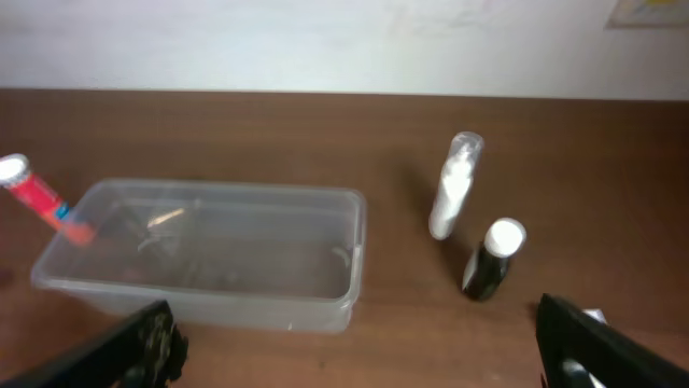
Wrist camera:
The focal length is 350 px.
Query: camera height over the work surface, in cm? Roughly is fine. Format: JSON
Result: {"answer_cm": 39}
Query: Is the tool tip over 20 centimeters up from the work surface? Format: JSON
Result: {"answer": true}
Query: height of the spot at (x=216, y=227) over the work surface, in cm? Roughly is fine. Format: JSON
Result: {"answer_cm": 2}
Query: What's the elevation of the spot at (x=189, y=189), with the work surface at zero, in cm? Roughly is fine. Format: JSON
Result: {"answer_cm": 10}
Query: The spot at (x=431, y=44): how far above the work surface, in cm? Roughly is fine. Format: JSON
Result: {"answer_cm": 10}
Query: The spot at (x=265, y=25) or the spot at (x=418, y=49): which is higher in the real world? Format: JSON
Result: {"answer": "spot at (x=265, y=25)"}
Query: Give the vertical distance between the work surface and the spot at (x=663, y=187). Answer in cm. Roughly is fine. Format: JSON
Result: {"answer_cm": 0}
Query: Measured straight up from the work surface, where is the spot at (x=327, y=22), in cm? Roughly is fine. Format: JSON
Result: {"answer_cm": 13}
